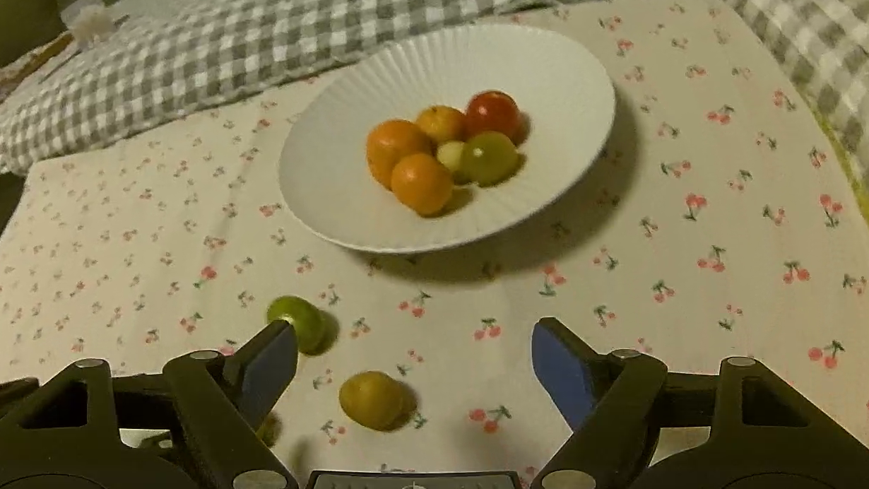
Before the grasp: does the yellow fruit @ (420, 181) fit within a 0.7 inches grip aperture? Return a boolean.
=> False
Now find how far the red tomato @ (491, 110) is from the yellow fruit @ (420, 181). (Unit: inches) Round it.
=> 3 inches
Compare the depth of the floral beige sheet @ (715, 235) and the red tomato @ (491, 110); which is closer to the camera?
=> The floral beige sheet
